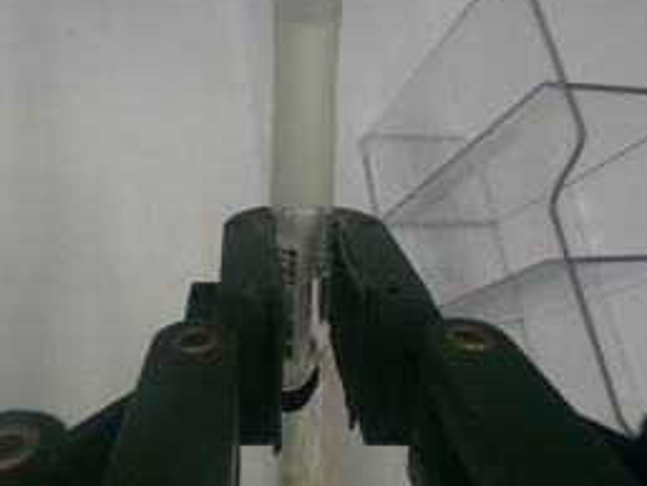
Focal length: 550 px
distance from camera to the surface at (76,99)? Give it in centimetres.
It's 19.9 cm away.
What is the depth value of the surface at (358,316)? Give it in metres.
Depth: 0.082 m.
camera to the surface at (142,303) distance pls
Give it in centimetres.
Estimated at 18.1 cm.
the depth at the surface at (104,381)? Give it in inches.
Somewhere near 6.7 in.
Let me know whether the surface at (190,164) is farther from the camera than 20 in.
no
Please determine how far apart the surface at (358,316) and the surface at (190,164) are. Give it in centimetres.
About 14.2 cm.
